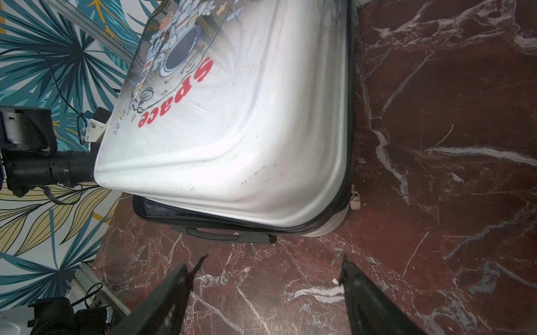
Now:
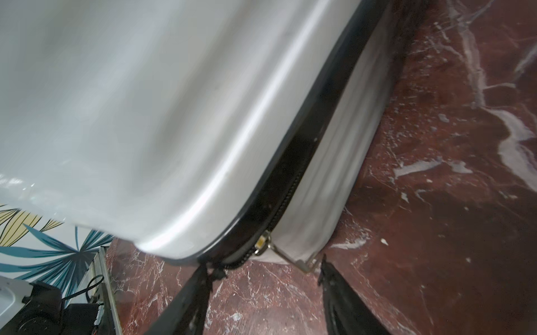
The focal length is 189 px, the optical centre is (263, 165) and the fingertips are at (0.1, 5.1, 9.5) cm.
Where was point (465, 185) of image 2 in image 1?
[363, 169]
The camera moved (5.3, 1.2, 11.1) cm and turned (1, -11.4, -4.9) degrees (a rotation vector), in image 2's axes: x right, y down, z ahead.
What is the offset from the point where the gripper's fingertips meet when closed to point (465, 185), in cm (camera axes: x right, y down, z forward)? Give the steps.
Match in image 1: (363, 169)
Lens distortion: small
Corrected for the turn = (363, 169) rotated by (-1, 11.4, 4.9) degrees = (417, 185)
Shift in x = 417 - 465 = -48 px
Pixels from centre = 417 - 263 = 154 px
Depth = (focal length · move right - pixels from centre · move ahead) / shift = (189 · 5.3 - 154 · 11.1) / (-48) = (1001.7 - 1709.4) / (-48) = -707.7 / (-48) = 14.7 cm
Right of the camera = (x - centre x) · depth / focal length = (465 - 263) · 14.7 / 189 = 15.7 cm
Down from the camera = (y - centre y) · depth / focal length = (185 - 165) · 14.7 / 189 = 1.6 cm
Offset = (right, down, depth) - fingertips = (15.7, 1.6, 14.7) - (0.1, 5.1, 9.5) = (15.6, -3.5, 5.2) cm
Between the fingers? no
